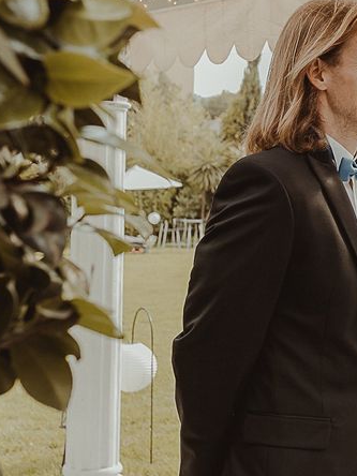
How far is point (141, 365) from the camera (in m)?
4.05
